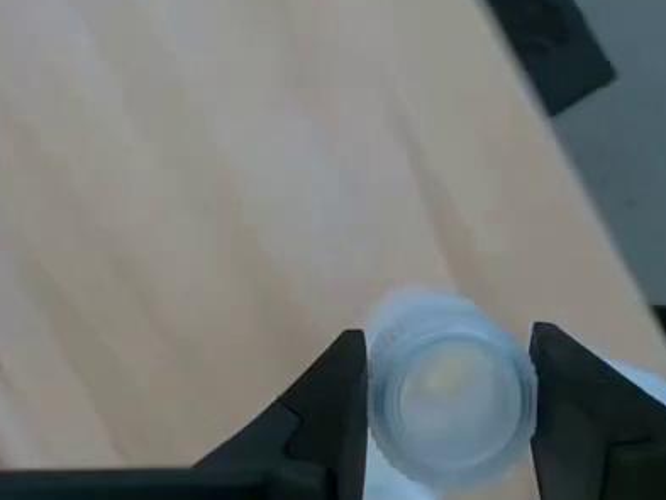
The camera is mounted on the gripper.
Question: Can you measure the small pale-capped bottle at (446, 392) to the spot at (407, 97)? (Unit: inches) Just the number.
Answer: 5.7

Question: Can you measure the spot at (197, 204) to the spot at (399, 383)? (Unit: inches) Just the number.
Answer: 5.2

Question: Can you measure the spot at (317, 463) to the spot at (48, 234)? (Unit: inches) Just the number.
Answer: 6.8

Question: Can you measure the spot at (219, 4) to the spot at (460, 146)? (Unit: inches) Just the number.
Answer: 4.1

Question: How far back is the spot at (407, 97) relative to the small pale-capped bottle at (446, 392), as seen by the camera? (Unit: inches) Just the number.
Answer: 4.7

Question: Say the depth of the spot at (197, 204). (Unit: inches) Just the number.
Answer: 8.0

